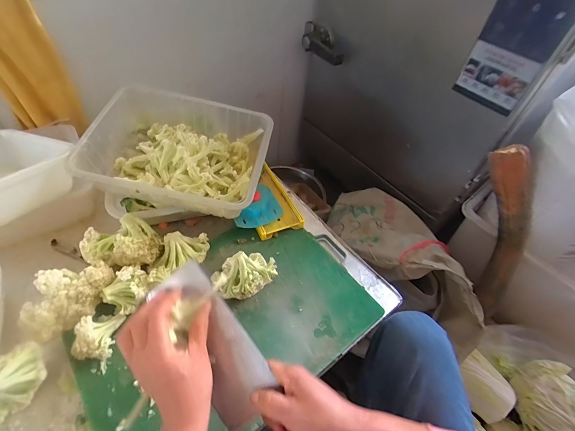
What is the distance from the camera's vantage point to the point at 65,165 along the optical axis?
0.51m

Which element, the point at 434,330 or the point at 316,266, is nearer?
the point at 434,330

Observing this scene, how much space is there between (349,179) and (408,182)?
25.6cm

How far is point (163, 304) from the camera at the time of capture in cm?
36.5

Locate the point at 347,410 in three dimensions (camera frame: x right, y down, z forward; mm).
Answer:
(66, 216, 336)

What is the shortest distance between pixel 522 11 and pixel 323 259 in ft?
1.89

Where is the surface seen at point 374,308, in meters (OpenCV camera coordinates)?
(0.158, 0.168, 0.550)

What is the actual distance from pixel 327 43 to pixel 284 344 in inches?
33.91

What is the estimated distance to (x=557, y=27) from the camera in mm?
510

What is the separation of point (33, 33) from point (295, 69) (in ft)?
2.38

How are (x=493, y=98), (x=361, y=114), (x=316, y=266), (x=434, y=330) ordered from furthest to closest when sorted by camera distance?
(x=361, y=114), (x=493, y=98), (x=316, y=266), (x=434, y=330)

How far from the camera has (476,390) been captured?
69.5 centimetres

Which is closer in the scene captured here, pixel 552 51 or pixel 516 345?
pixel 552 51

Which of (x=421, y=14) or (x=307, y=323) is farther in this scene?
(x=421, y=14)

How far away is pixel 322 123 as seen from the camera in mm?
1160

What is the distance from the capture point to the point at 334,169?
3.973 ft

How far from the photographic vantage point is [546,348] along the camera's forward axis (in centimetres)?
77.2

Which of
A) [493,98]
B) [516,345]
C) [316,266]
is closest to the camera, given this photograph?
[316,266]

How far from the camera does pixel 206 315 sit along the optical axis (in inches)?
15.10

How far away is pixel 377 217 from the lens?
88.7 centimetres

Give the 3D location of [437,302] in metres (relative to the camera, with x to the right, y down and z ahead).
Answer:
(0.363, 0.210, 0.731)

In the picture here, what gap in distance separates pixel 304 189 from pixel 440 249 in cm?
59.2

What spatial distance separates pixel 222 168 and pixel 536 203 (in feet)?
2.98
